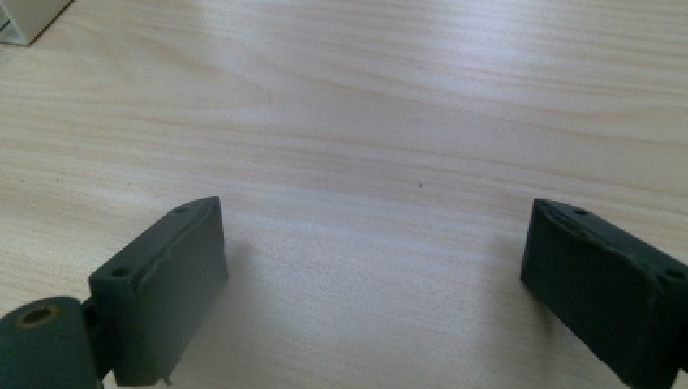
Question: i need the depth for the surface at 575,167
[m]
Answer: roughly 0.120 meters

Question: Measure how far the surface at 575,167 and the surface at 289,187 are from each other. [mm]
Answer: roughly 97 millimeters

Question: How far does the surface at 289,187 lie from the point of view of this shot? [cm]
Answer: roughly 11.5 centimeters

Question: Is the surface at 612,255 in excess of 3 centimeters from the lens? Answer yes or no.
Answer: yes

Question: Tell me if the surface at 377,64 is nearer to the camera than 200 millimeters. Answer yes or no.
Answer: yes

